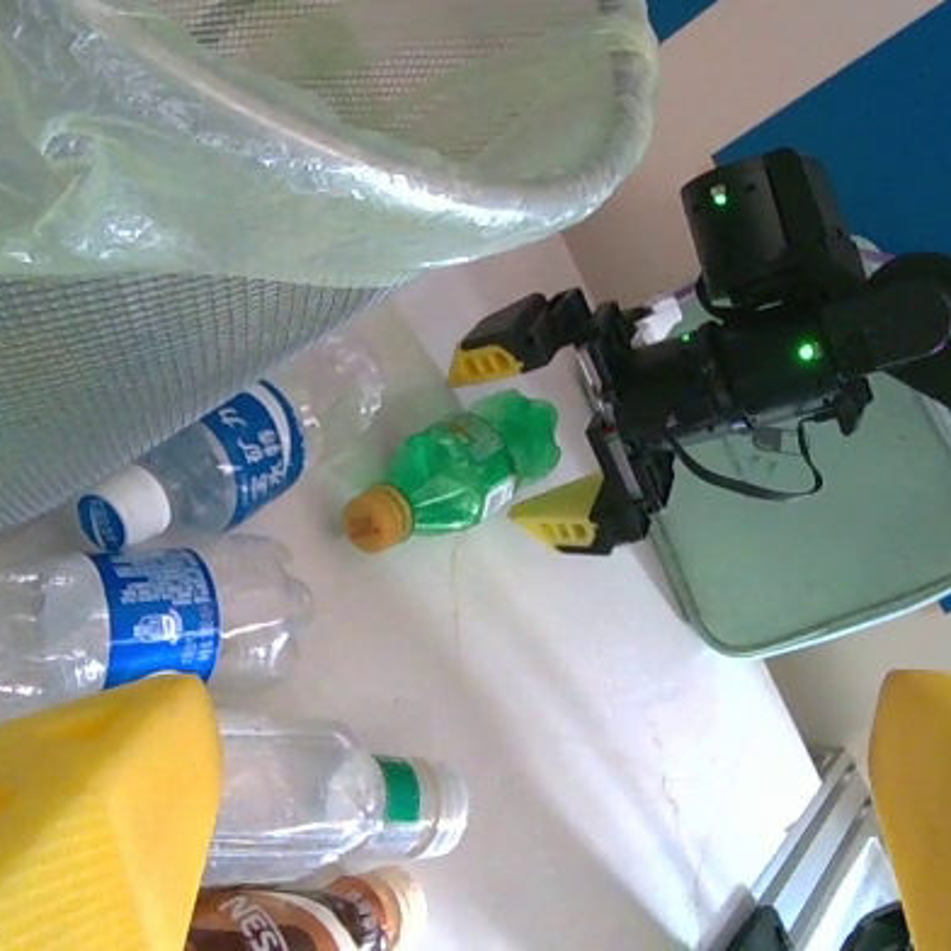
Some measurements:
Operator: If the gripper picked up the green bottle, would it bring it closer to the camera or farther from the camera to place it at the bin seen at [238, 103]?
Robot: closer
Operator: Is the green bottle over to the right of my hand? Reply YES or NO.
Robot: NO
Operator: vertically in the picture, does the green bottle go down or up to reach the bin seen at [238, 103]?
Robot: up
